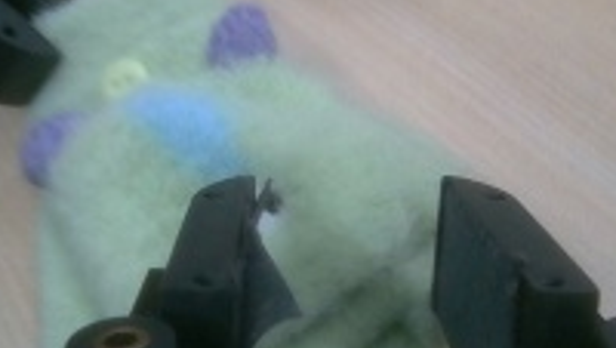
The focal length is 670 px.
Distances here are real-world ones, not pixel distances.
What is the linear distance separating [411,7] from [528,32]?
0.033 m

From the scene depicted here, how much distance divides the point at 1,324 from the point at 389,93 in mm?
116

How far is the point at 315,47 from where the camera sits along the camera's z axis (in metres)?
0.193

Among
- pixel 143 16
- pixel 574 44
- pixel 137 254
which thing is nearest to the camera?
pixel 137 254

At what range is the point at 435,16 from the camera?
7.53 inches

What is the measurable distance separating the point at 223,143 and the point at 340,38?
0.336 ft

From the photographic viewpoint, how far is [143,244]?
96mm

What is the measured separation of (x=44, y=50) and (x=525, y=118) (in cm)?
11.6

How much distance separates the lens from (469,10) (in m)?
0.191

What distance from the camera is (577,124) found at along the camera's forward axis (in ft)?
0.550

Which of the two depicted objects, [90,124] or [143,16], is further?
[143,16]

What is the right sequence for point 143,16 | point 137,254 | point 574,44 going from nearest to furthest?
point 137,254 → point 143,16 → point 574,44

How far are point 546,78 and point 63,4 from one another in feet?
0.398

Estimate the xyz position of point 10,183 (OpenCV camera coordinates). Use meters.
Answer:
(-0.084, 0.003, 0.186)

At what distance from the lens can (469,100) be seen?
0.577 feet

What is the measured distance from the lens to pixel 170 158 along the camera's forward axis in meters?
0.098

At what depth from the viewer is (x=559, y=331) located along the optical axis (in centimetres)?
7.1

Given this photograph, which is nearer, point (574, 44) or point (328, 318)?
point (328, 318)

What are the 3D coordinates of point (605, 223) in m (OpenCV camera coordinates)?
(0.067, 0.011, 0.154)

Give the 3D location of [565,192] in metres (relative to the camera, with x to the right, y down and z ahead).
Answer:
(0.060, 0.004, 0.159)

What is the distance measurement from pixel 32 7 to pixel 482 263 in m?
0.120

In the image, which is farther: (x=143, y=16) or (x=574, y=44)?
(x=574, y=44)

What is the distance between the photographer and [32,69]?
0.146m
